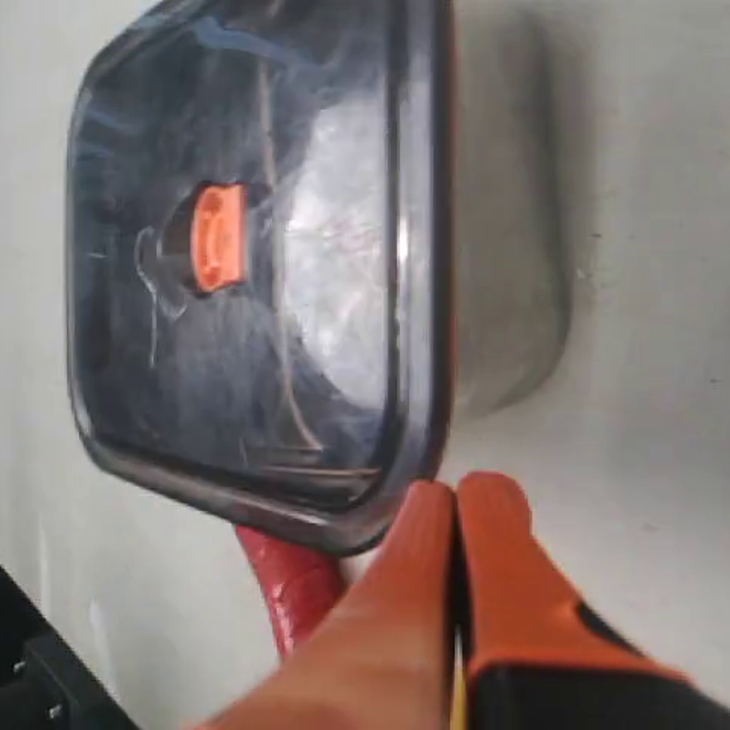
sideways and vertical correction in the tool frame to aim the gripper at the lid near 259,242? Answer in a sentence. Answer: The sideways and vertical offset from the gripper's axis to the lid near 259,242 is 0.048 m to the left and 0.030 m up.
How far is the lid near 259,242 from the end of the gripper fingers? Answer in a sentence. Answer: The separation between the fingertips and the lid near 259,242 measures 0.097 m.
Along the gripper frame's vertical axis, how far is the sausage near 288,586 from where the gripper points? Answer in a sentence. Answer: For the arm to point straight at the sausage near 288,586, its up/down shift in the gripper's own frame is 0.119 m down.
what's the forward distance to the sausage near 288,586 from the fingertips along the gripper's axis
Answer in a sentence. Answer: The approach depth from the fingertips to the sausage near 288,586 is about 0.138 m.
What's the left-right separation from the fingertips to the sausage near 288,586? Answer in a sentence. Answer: Taken left-right from the claw, the sausage near 288,586 is located 0.063 m to the left.
